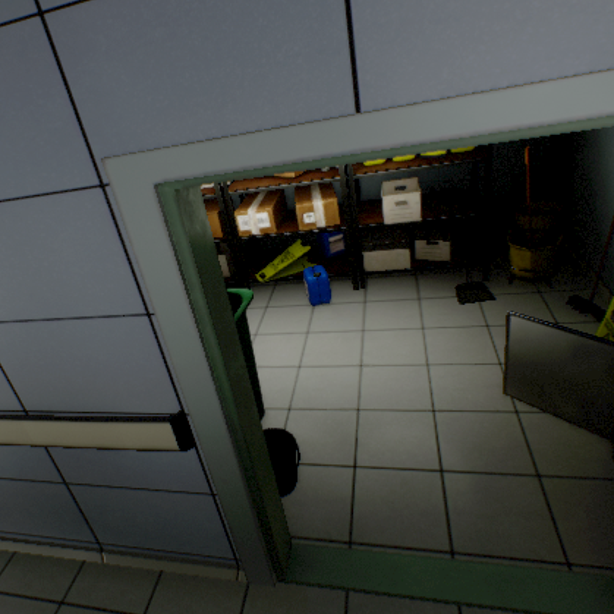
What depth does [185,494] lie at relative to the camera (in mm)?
2196

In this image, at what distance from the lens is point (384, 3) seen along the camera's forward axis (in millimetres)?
1097

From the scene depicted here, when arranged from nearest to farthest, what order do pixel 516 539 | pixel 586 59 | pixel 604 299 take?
pixel 586 59 → pixel 516 539 → pixel 604 299

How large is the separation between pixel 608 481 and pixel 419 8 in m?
2.66

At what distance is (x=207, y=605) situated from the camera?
7.78ft

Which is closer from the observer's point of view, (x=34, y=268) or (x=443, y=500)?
(x=34, y=268)

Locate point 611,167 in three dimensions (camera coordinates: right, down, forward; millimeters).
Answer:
(2311, -1085, 3896)

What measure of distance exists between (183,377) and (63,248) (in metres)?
0.65

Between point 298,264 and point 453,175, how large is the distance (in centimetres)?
182

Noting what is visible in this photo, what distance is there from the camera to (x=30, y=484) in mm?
2369

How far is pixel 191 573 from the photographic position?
8.25 ft

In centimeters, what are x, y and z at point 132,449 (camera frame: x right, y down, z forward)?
(-77, 62, 199)

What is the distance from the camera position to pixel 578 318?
402cm

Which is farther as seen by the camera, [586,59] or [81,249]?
[81,249]

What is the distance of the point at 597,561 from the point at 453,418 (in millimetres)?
1041

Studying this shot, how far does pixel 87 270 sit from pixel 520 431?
2723mm

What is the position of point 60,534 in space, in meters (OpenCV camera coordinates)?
(-1.42, 1.30, 2.58)

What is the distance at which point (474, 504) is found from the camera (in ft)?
8.90

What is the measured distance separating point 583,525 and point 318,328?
240cm

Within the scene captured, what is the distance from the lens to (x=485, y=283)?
4.68 meters

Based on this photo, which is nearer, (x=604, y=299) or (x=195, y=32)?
(x=195, y=32)

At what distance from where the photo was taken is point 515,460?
9.61 feet

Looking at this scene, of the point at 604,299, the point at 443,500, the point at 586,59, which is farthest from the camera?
the point at 604,299
